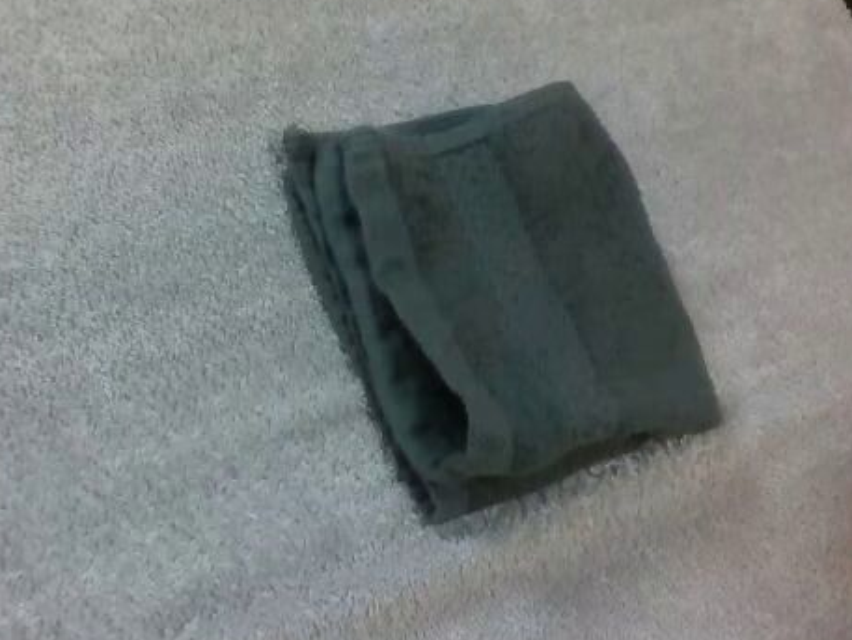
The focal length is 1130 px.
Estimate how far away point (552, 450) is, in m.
0.42
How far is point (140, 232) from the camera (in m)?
0.40
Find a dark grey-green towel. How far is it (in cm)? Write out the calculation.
Position in the image: (521, 331)
Edge pixels: (433, 115), (572, 468)
Size in the image = √((572 − 433)² + (468 − 115)²) = 379 px
Physical size ≈ 15.3 cm
Depth = focal length × physical size ÷ size in the image = 1130 × 15.3 ÷ 379 = 45.6 cm
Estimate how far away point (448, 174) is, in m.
0.45
